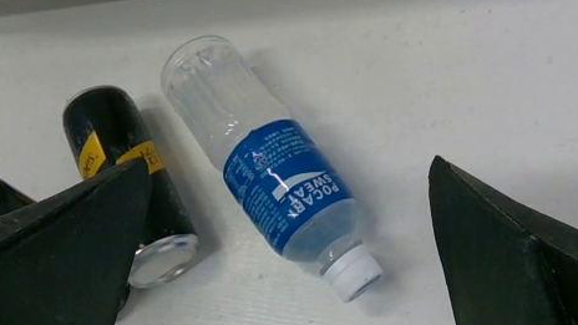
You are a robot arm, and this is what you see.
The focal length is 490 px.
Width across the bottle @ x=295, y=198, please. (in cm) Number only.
6.1
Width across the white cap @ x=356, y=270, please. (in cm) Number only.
2.9
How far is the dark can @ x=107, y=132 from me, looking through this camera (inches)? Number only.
13.8
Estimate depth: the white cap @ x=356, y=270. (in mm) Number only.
282
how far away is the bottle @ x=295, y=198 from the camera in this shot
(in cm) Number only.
28.8
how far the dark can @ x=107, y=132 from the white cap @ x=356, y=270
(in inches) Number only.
7.8
